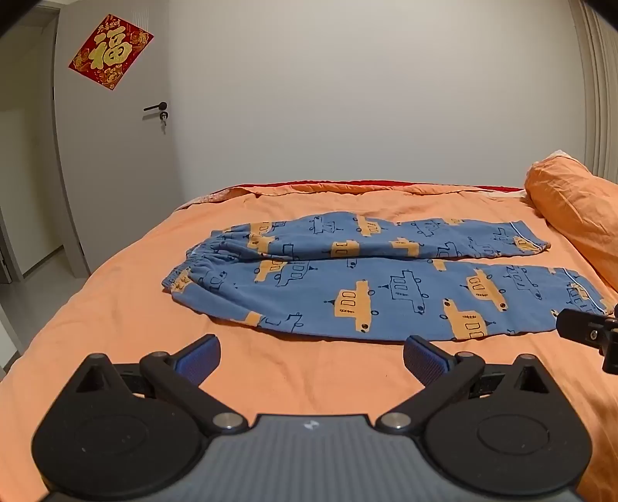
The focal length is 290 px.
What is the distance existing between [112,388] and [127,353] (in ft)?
0.832

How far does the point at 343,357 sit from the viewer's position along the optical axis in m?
0.263

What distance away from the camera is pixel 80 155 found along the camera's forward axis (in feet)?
4.218

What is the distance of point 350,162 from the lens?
65.14 inches

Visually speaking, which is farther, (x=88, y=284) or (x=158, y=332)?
(x=88, y=284)

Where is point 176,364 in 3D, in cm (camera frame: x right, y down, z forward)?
(-5.2, 3.7, 9.4)

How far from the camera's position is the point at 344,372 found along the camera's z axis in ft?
0.810

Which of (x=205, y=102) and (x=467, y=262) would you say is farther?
(x=205, y=102)

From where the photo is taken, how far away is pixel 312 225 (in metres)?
0.502

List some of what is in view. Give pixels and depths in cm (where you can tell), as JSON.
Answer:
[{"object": "blue pants", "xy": [371, 278], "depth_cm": 37.7}, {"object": "orange bed", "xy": [116, 309], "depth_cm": 33.0}, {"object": "door", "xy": [116, 155], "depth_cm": 140.5}, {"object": "pillow", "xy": [579, 216]}]

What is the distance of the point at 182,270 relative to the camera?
15.40 inches

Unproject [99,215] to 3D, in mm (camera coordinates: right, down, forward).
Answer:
(-1445, -342, 1500)

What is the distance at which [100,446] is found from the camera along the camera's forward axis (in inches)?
1.53

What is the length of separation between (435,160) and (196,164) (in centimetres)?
154.1

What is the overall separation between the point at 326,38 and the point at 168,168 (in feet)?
4.233

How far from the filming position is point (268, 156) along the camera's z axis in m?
1.653

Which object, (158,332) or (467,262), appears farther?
(467,262)

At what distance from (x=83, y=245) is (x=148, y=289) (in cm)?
180.4
